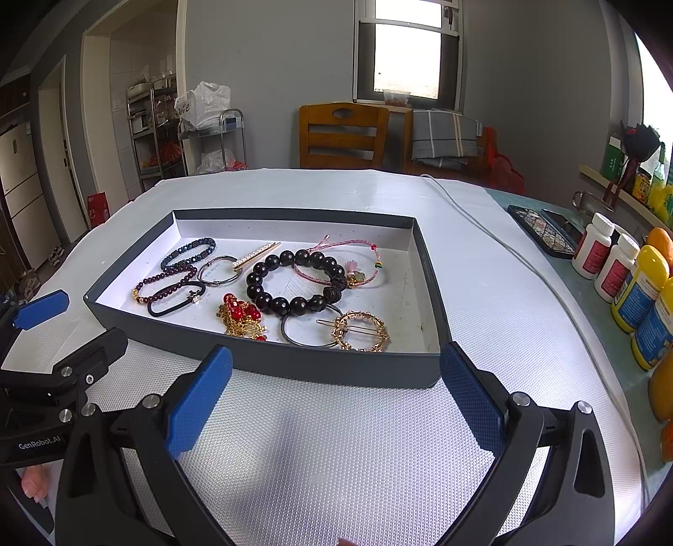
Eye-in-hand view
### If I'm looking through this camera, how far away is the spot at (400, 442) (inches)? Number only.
4.9

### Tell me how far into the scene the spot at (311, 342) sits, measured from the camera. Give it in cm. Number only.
18.1

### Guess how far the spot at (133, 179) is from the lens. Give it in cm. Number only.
179.8

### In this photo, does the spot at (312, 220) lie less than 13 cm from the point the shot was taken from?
No

